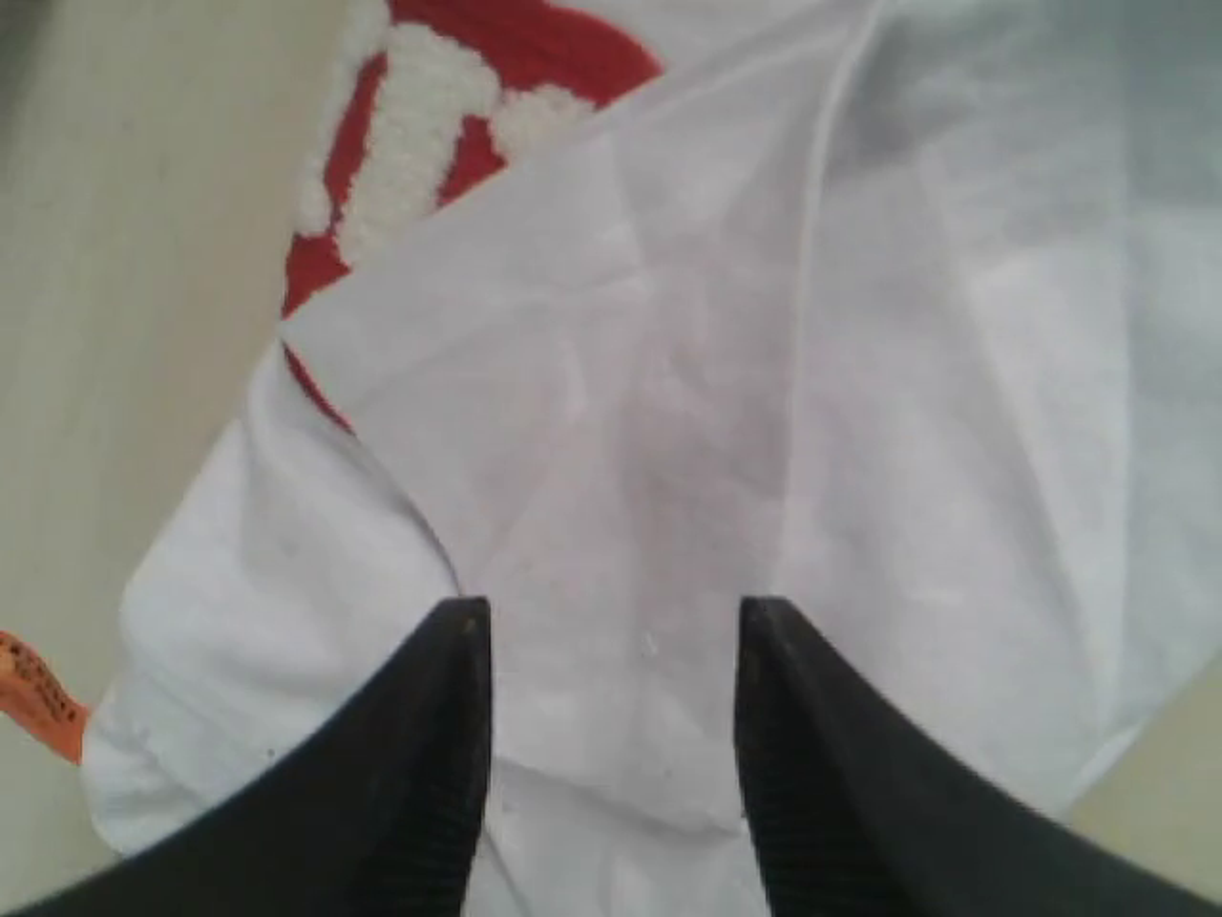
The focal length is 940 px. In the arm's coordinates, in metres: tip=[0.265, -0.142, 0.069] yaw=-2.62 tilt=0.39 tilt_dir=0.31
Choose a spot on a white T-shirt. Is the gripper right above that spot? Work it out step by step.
White T-shirt: pixel (629, 421)
Where the gripper would land: (712, 541)
Offset right in the picture ~ -0.015 m
Offset up in the picture ~ 0.019 m
Picture right, in the arm's axes = (cos(yaw), sin(yaw)) = (cos(-2.62), sin(-2.62)) = (-0.867, -0.498)
Picture up, in the arm's axes = (-sin(yaw), cos(yaw)) = (0.498, -0.867)
Move = offset right * picture right + offset up * picture up = -0.015 * (-0.867, -0.498) + 0.019 * (0.498, -0.867) = (0.022, -0.009) m
Goal = tip + move = (0.265, -0.142) + (0.022, -0.009) = (0.287, -0.151) m
Distance to move = sqrt(0.022**2 + (-0.009)**2) = 0.024 m
Lined up (within 0.02 m)? 0.024 >= 0.02, so no
